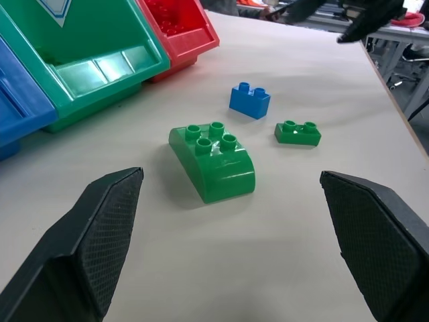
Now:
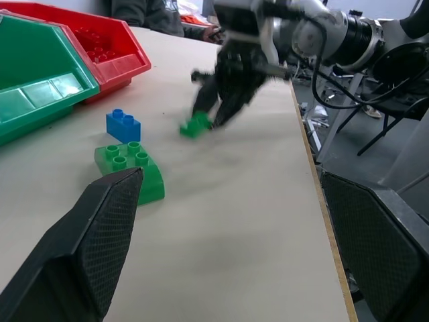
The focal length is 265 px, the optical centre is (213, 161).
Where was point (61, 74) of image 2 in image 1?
[132, 47]
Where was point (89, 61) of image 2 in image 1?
[160, 33]
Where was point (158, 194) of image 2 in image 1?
[247, 187]
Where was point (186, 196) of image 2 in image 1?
[279, 191]
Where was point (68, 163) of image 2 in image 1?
[141, 145]
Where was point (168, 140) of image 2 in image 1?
[246, 123]
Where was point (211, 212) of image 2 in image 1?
[313, 213]
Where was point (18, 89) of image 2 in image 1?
[91, 61]
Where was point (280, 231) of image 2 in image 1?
hidden
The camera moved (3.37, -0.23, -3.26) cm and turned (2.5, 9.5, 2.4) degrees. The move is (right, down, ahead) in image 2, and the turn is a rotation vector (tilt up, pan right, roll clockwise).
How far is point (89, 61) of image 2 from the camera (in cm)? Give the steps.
Match in image 1: (160, 33)
Lens distortion: small
Without the rotation = (160, 33) rotated by (-2.5, -9.5, -2.4) degrees = (109, 44)
Shift in x = 109 − 89 = 20 px
Pixels from centre = 109 − 213 = -104 px
Depth = (focal length × move right − pixels from centre × move ahead) / shift = (265 × 3.37 − (-104) × (-3.26)) / 20 = (893.05 − 339.04) / 20 = 554.01 / 20 = 27.7 cm
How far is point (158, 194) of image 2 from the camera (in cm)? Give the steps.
Match in image 1: (247, 187)
Lens distortion: small
Without the rotation = (247, 187) rotated by (-2.5, -9.5, -2.4) degrees = (204, 198)
Shift in x = 204 − 158 = 46 px
Pixels from centre = 204 − 213 = -9 px
Depth = (focal length × move right − pixels from centre × move ahead) / shift = (265 × 3.37 − (-9) × (-3.26)) / 46 = (893.05 − 29.34) / 46 = 863.71 / 46 = 18.8 cm
